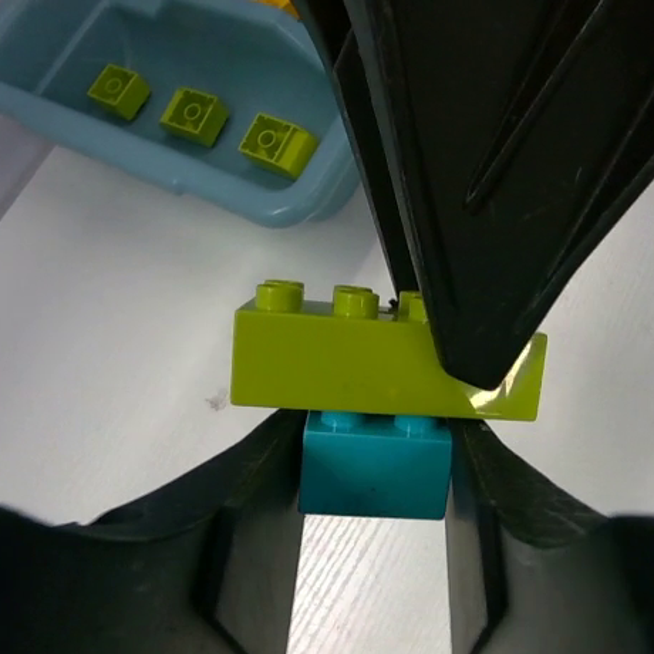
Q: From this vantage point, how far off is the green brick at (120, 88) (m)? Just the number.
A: 0.43
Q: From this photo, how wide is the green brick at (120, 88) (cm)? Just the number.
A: 4
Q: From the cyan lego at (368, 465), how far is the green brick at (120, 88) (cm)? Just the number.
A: 44
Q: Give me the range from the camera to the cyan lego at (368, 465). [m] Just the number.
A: 0.12
